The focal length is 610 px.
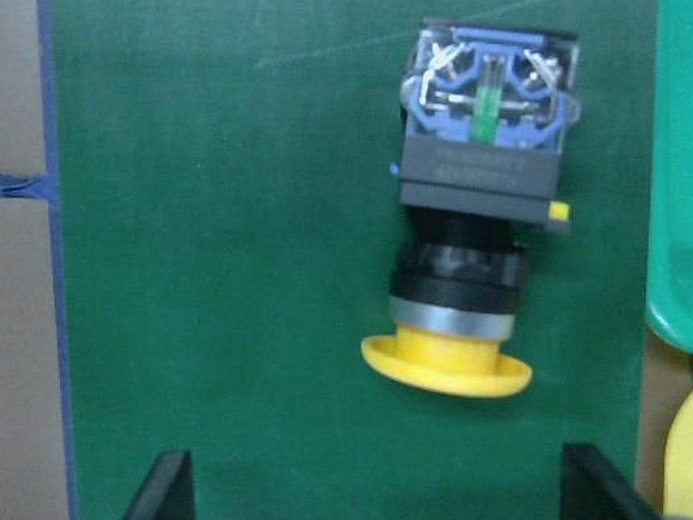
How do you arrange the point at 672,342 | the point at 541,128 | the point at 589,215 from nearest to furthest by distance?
the point at 541,128 < the point at 589,215 < the point at 672,342

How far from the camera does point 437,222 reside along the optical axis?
0.137m

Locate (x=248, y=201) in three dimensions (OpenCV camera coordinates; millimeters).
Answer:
(-25, -15, 152)

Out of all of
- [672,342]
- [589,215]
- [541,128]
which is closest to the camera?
[541,128]

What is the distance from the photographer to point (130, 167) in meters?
0.151

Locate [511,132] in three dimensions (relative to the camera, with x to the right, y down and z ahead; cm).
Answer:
(3.5, -2.8, 13.1)

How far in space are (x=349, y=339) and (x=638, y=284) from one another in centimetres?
7.3

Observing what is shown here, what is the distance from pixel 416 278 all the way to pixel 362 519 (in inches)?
2.78

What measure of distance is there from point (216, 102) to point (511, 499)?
0.417 ft

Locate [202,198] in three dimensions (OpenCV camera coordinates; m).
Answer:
(-0.037, -0.016, 0.152)

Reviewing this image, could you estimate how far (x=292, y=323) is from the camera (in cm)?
15.6

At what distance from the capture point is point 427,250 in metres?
0.135

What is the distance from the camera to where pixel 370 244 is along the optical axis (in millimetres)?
153

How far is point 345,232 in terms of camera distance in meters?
0.153

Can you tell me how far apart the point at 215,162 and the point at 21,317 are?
0.129 m

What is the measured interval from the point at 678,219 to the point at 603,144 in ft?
0.298

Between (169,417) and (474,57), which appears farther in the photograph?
(169,417)

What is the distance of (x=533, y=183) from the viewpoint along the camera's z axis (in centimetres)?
12.9

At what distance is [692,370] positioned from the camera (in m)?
0.225

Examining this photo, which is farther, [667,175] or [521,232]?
[667,175]

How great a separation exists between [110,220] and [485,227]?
0.305 ft

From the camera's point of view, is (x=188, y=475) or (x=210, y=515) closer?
(x=188, y=475)

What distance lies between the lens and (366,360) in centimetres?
15.0
